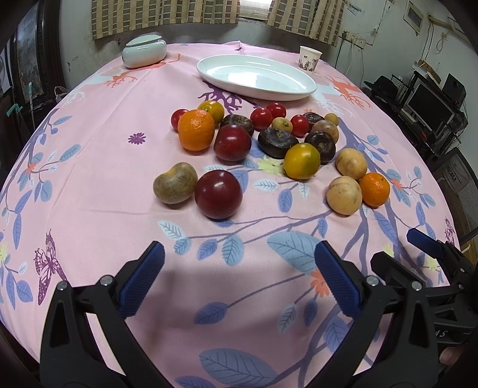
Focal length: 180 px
Q1. narrower than 0.082 m, the brown-green fruit @ column 175, row 183? (Y/N)
A1. Y

Q2. What's the z-distance of the empty white oval plate @ column 255, row 77 from the camera?
A2. 0.354 m

Q3. Which of these two is further from the camera: the pale lidded ceramic box @ column 144, row 51, the dark red plum @ column 218, row 194?
A3. the pale lidded ceramic box

